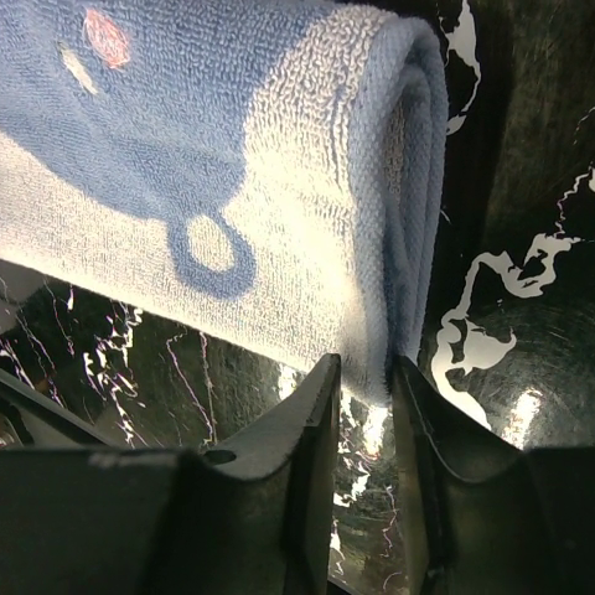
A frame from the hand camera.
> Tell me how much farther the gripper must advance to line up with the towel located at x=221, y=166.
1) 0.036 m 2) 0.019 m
1
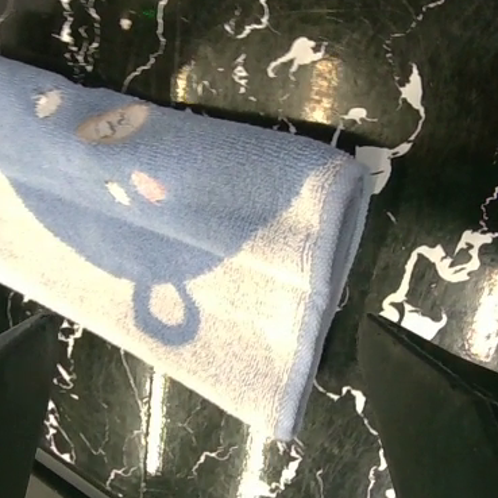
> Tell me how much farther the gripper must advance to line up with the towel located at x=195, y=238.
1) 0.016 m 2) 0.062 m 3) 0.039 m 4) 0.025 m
2
